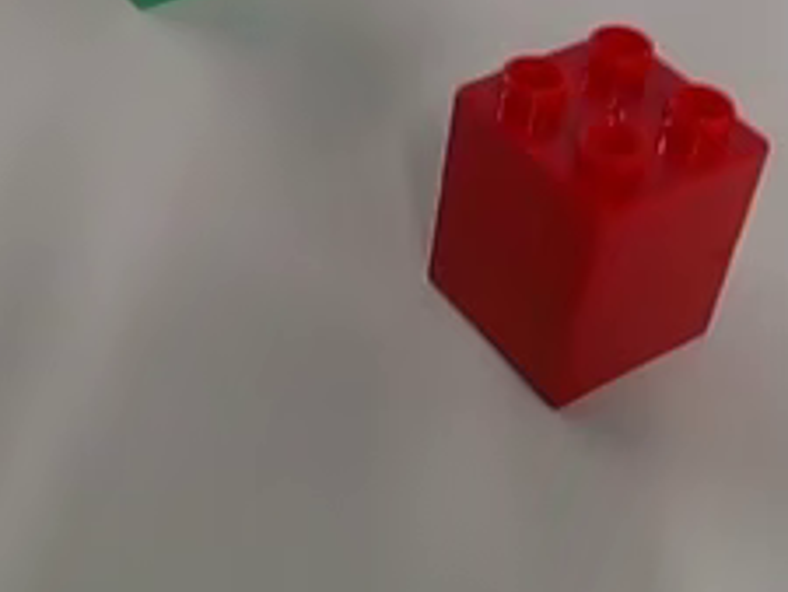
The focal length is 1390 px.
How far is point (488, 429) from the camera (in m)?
0.190
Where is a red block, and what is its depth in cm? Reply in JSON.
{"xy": [600, 173], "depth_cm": 17.4}
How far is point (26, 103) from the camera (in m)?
0.244
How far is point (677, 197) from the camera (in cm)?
17.8
